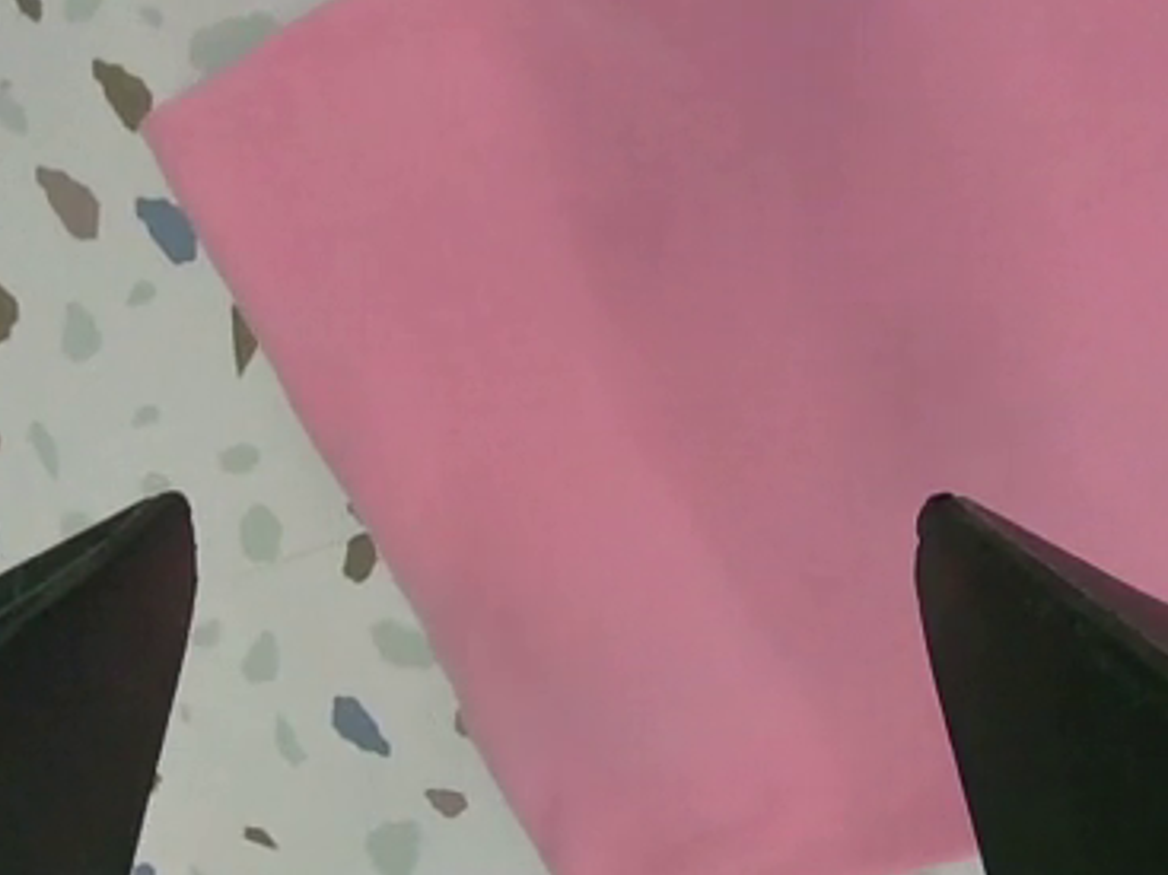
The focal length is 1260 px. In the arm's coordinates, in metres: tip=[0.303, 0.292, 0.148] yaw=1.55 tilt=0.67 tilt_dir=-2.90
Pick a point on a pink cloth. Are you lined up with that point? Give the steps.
Pink cloth: pixel (867, 147)
Going straight down, the gripper lands at: (679, 316)
Gap right in the picture ≈ 0.038 m
Gap up in the picture ≈ 0.038 m
Picture right, in the arm's axes = (cos(yaw), sin(yaw)) = (cos(1.55), sin(1.55)) = (0.021, 1.000)
Picture up, in the arm's axes = (-sin(yaw), cos(yaw)) = (-1.000, 0.021)
Move = gap right × picture right + gap up × picture up = 0.038 × (0.021, 1.000) + 0.038 × (-1.000, 0.021) = (-0.037, 0.039) m
Target = tip + move = (0.303, 0.292) + (-0.037, 0.039) = (0.266, 0.331) m
Length of the move = √((-0.037)² + 0.039²) = 0.054 m
Lined up (within 0.02 m)? 0.054 ≥ 0.02, so no
